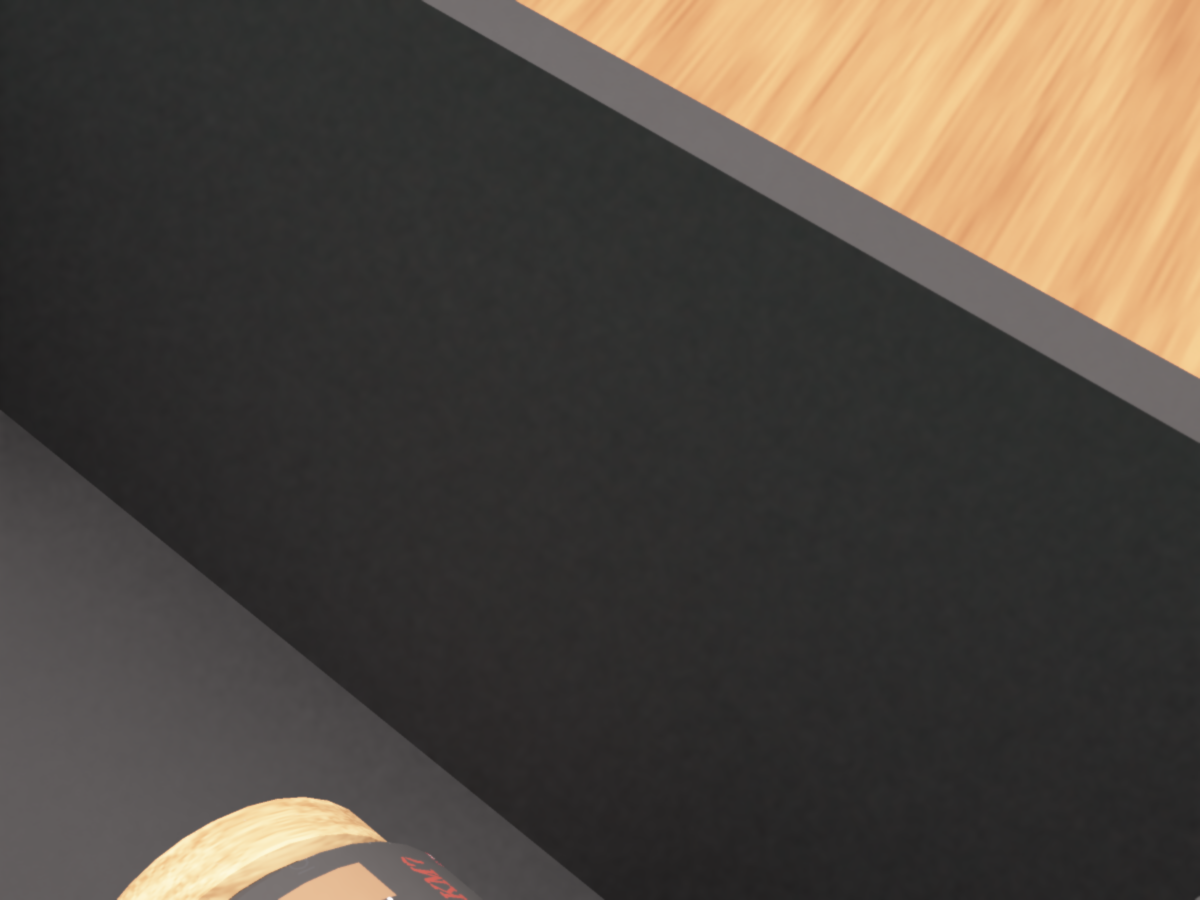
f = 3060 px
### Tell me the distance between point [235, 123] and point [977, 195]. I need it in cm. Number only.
25.8

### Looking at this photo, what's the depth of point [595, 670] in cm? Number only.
51.8

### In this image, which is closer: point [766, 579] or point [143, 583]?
point [766, 579]

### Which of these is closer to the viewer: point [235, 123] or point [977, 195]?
point [235, 123]

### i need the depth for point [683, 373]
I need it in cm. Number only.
46.0

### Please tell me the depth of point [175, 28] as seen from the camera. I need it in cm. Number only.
53.9

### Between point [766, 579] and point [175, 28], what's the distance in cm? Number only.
15.5

